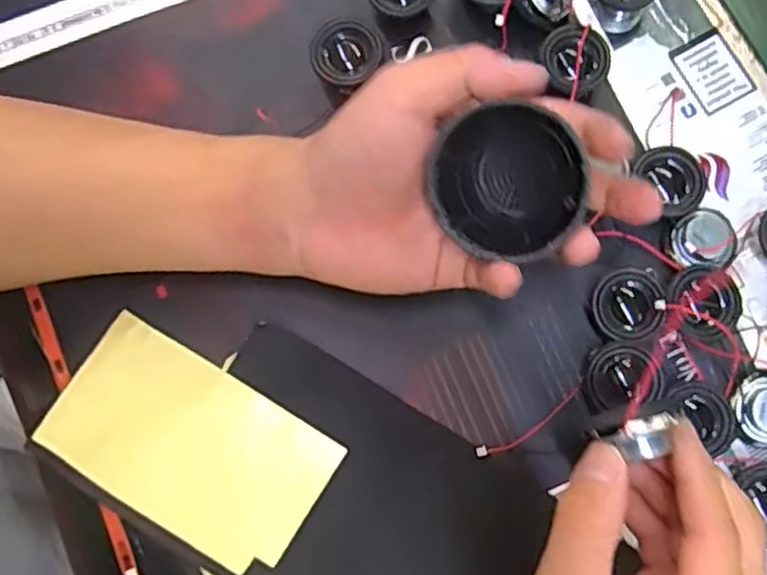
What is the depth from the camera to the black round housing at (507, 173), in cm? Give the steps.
Opposite edges: (510, 100), (510, 264)
Actual size across the line of sight ≈ 6.5 cm
Apparent size = 264 − 100 = 164 px
Focal length ≈ 710 px
Distance from the camera = focal length × actual size ÷ apparent size = 710 × 6.5 ÷ 164 = 28.1 cm
